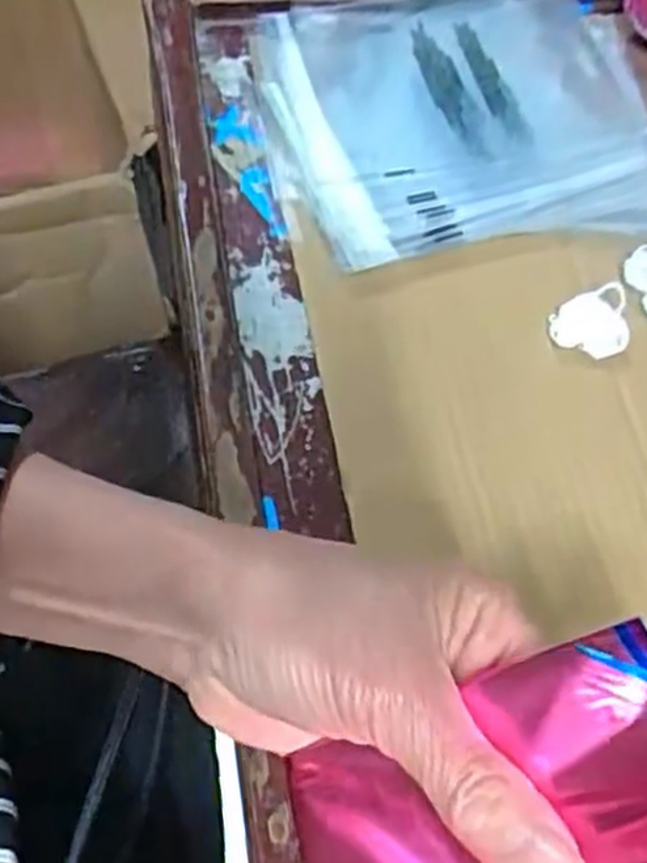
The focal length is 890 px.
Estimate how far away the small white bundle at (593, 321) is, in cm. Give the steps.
Edge pixels: (546, 329), (629, 329)
True size ~ 4.0 cm
Size in the image = 629 - 546 = 83 px
Depth = focal length * true size / size in the image = 890 * 4.0 / 83 = 42.9 cm
